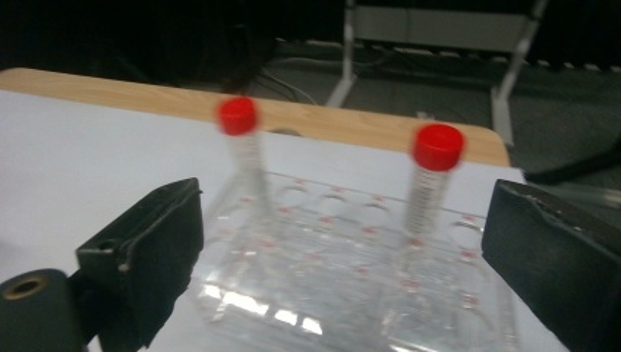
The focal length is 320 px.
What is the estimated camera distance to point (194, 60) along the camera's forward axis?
1.488 m

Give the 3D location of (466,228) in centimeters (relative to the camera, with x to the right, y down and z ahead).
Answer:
(12.3, 4.2, 25.0)

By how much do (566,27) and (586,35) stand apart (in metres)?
0.110

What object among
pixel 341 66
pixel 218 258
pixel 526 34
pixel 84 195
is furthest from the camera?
pixel 341 66

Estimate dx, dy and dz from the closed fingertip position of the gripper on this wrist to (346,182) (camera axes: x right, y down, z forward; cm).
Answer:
(2.5, 0.0, 18.2)

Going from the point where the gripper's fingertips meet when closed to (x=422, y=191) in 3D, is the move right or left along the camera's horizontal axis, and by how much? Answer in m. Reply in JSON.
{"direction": "right", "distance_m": 0.042}

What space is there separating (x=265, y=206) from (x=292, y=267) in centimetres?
5.8

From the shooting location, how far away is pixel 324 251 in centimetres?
23.2

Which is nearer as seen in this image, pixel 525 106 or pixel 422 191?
pixel 422 191

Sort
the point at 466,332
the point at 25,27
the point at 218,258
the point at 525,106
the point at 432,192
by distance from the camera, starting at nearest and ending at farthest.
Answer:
the point at 432,192, the point at 466,332, the point at 218,258, the point at 25,27, the point at 525,106

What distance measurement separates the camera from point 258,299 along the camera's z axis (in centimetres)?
20.9

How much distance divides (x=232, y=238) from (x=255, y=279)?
4.5 centimetres

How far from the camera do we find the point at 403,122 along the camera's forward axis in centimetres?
39.5

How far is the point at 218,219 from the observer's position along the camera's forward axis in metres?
0.268

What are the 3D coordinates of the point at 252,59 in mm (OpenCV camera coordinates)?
(-300, -606, 1663)

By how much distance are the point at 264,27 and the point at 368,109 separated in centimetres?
77.7

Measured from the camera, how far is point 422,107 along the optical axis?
150.7 cm

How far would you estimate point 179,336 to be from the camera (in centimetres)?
19.9

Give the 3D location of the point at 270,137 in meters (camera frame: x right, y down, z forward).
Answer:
(-0.044, -0.042, 0.351)

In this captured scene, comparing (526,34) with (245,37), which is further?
(245,37)

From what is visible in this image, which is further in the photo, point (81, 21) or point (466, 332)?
point (81, 21)

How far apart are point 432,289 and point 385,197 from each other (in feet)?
0.286

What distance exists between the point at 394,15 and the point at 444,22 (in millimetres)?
221

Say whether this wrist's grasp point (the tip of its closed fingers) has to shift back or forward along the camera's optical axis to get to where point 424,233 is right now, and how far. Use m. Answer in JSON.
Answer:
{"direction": "forward", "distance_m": 0.049}

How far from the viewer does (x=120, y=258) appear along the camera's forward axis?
0.058 meters

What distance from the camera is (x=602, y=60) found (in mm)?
1645

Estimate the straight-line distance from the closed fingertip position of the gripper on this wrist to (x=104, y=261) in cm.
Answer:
7.2
